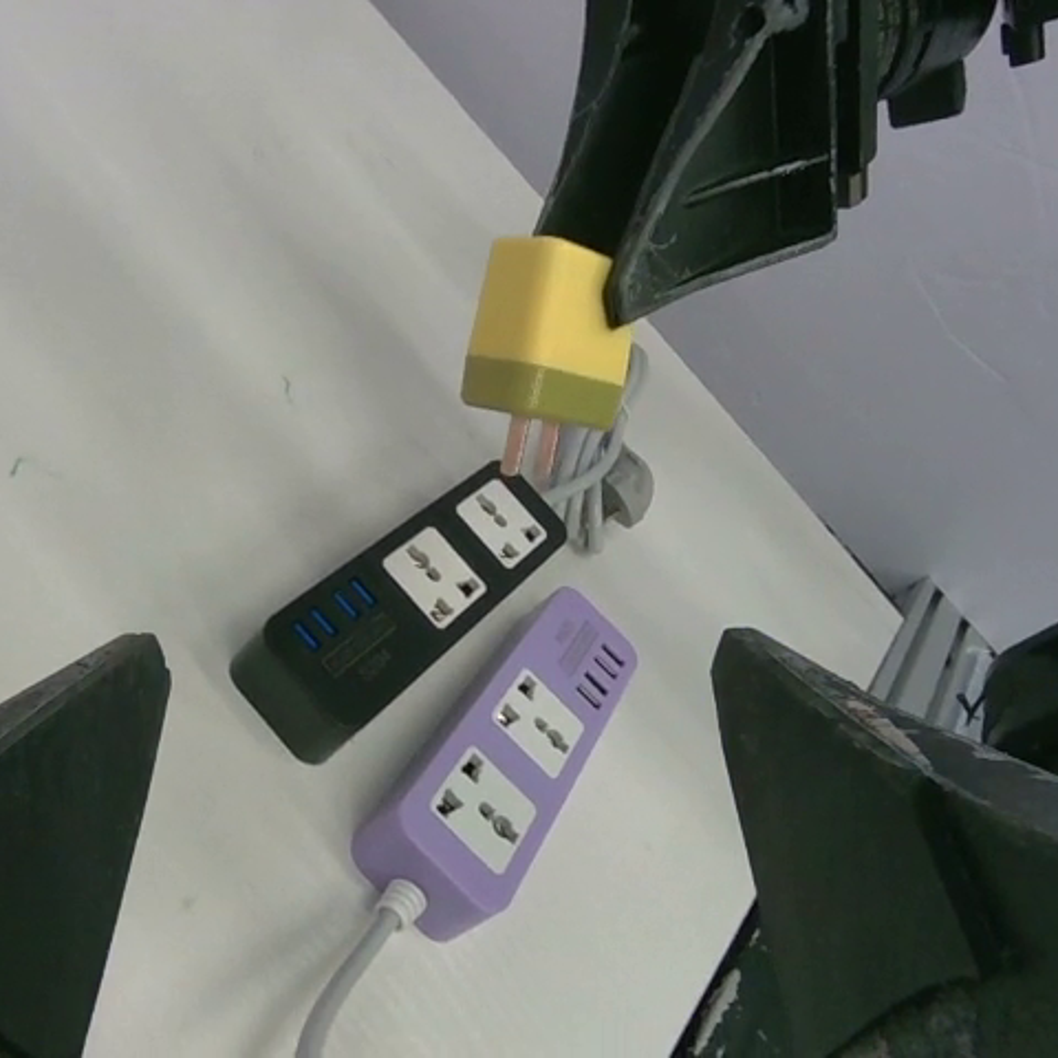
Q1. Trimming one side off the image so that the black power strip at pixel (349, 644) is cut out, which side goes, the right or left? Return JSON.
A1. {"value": "left"}

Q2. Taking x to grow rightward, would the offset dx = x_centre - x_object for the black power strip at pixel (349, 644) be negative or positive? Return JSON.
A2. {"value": "positive"}

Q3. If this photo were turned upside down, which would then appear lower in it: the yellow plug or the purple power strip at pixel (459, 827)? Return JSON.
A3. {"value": "the yellow plug"}

